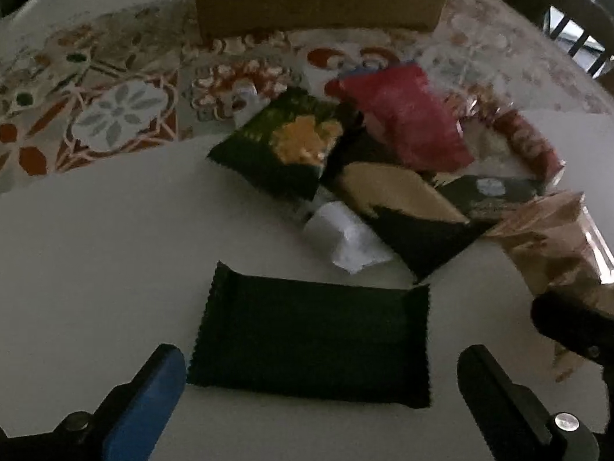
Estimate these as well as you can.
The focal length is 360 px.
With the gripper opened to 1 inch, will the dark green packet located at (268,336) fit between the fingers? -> No.
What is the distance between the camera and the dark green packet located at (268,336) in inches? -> Approx. 5 inches.
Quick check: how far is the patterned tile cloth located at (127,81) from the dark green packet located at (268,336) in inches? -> Approx. 9 inches.
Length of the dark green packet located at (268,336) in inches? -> Approx. 4 inches.
